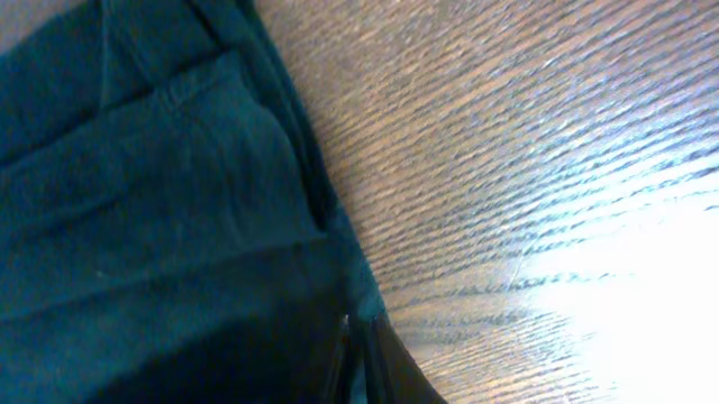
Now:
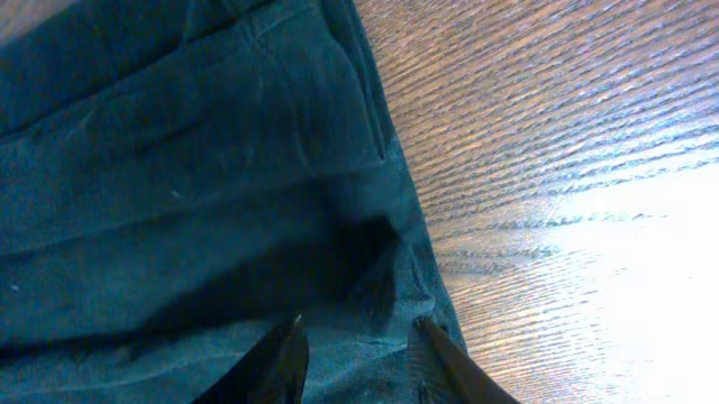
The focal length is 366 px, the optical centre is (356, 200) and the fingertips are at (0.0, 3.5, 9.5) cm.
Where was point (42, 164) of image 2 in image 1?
out of view
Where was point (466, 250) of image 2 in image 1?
[426, 319]
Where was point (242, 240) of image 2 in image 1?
[183, 318]
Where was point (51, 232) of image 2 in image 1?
out of view
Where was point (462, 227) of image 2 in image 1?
[419, 294]
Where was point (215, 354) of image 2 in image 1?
out of view
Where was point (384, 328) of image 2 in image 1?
out of view
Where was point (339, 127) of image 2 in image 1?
[277, 195]
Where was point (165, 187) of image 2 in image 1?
[88, 268]
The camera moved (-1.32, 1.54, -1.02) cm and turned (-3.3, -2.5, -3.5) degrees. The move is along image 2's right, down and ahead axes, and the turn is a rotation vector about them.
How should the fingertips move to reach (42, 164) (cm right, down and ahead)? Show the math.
In image 1: out of view, so can't triangulate
Depth ≈ 15.0 cm
Right of the camera ≈ -13.1 cm
Down from the camera ≈ -1.5 cm
From the fingertips = (right, down, depth) − fingertips = (-13.1, -1.5, 15.0) − (0.0, 3.5, 9.5) = (-13.1, -5.0, 5.5) cm
Would closing now pinch that exact spot? no
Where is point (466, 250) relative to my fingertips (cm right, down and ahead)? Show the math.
In image 1: (426, 319)
Lens distortion: small
With the camera's turn undone = (426, 319) rotated by (3.3, 2.5, 3.5) degrees = (435, 302)
Parallax in y = 302 − 250 = 52 px
Pixels from centre = 302 − 200 = 102 px
Depth = (focal length × move down − pixels from centre × move ahead) / parallax = (366 × 1.54 − 102 × (-1.02)) / 52 = (563.64 − (-104.04)) / 52 = 667.68 / 52 = 12.8 cm
Right of the camera = (x − centre x) × depth / focal length = (466 − 356) × 12.8 / 366 = 3.8 cm
Down from the camera = (y − centre y) × depth / focal length = (250 − 200) × 12.8 / 366 = 1.7 cm
From the fingertips = (right, down, depth) − fingertips = (3.8, 1.7, 12.8) − (0.0, 3.5, 9.5) = (3.8, -1.8, 3.3) cm
Would closing now pinch that exact spot? no
